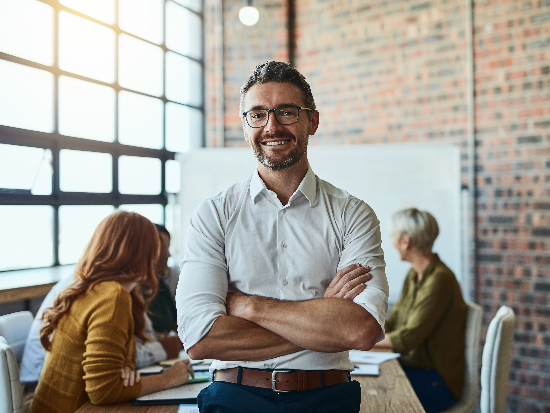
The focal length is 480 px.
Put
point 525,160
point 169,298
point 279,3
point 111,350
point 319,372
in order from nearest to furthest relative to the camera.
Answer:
point 319,372
point 111,350
point 169,298
point 525,160
point 279,3

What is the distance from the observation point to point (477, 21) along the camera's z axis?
3.95 meters

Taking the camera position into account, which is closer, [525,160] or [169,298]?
[169,298]

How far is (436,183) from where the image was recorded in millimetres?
3723

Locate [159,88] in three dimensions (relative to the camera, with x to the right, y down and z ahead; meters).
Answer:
(-1.10, -1.12, 4.55)

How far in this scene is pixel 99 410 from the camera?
1.66m

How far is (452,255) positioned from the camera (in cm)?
368

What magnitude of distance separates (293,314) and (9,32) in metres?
3.12

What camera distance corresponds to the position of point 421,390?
2442mm

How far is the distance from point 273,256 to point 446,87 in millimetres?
3164

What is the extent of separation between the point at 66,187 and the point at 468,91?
3338 mm

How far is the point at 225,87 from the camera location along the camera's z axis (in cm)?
480

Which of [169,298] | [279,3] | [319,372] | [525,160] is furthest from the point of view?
[279,3]

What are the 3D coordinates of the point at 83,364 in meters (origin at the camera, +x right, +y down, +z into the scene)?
(-0.69, 0.57, 1.72)

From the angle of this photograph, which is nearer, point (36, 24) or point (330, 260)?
point (330, 260)

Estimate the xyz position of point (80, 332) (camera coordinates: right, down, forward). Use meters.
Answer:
(-0.72, 0.47, 1.77)

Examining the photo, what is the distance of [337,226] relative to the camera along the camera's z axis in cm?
159

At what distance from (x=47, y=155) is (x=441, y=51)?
131 inches

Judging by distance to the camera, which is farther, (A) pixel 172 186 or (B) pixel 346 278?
(A) pixel 172 186

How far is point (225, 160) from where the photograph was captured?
4.08m

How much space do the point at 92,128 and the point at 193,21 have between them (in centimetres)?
170

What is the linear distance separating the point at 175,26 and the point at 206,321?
399 cm

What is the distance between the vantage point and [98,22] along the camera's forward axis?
397 cm
